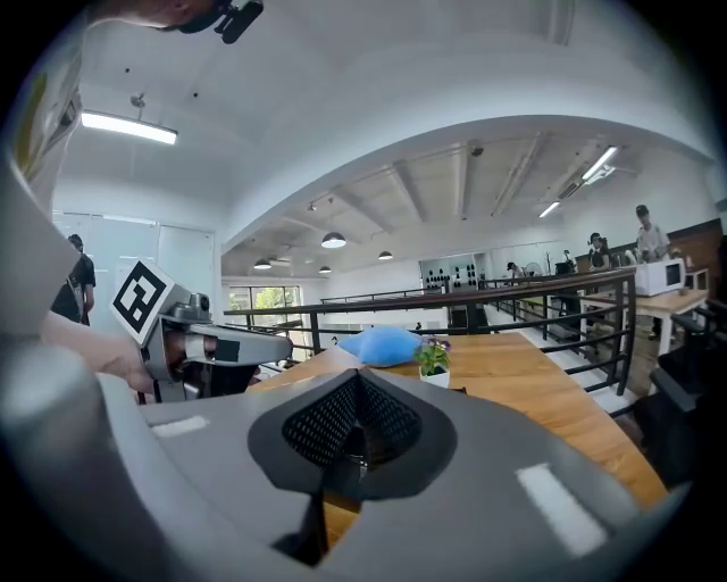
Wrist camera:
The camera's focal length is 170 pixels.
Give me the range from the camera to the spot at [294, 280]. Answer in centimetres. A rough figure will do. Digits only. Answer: 603
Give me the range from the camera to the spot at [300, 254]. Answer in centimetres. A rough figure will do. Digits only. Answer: 600
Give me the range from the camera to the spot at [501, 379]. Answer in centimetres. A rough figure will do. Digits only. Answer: 40
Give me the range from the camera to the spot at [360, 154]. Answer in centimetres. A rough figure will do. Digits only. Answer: 123
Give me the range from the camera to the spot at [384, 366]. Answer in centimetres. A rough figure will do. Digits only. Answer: 59
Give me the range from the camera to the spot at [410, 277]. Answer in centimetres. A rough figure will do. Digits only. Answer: 584
